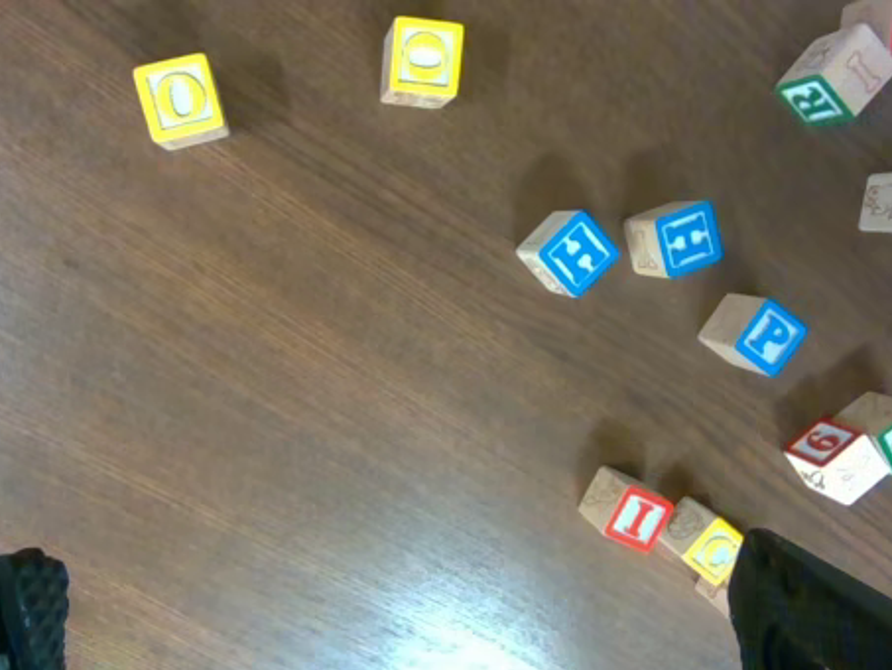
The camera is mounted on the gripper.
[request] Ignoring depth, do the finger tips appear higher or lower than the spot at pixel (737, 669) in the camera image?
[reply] Higher.
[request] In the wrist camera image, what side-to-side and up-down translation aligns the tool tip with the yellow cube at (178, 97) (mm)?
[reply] 83 mm to the left; 52 mm up.
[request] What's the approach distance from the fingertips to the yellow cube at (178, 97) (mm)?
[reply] ~212 mm.
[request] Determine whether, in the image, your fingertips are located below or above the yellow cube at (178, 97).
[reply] Below.
